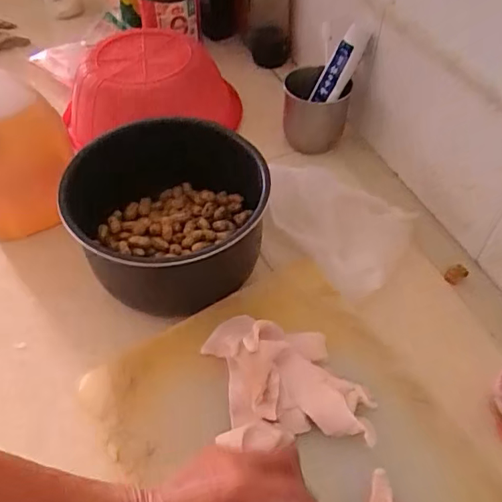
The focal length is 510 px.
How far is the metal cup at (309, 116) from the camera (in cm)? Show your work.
Opposite edges: (318, 65), (317, 154)
Actual span ≈ 14.2 cm
Span in the image = √((318 - 317)² + (154 - 65)²) = 89 px
Depth = focal length · actual span / span in the image = 510 · 14.2 / 89 = 81.4 cm
